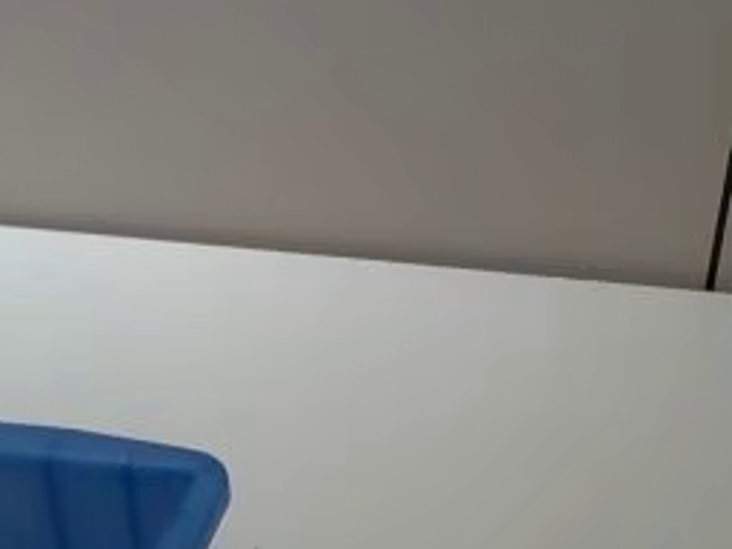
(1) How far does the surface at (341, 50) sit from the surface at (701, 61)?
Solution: 6.4 inches
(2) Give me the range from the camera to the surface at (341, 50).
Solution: 20.8 inches
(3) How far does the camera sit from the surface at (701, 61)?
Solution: 19.5 inches
